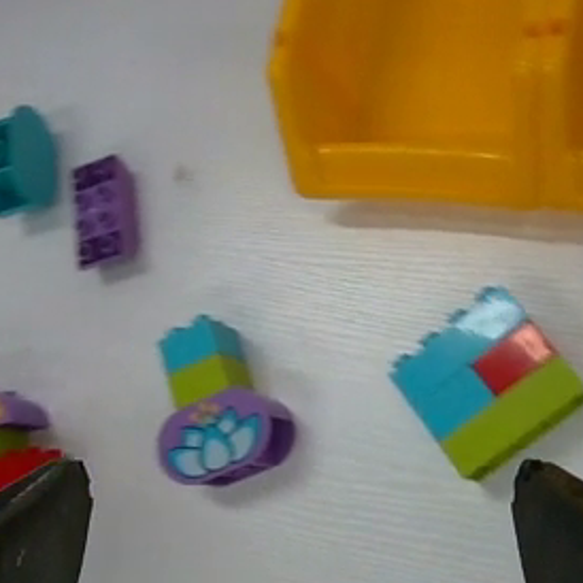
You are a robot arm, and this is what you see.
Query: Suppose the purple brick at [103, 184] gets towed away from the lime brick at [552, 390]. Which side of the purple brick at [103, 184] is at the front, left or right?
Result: left
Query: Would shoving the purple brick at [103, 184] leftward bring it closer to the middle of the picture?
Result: no
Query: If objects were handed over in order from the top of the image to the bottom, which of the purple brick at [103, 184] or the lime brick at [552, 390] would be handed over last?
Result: the lime brick
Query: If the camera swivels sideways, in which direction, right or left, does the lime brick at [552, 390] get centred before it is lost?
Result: right
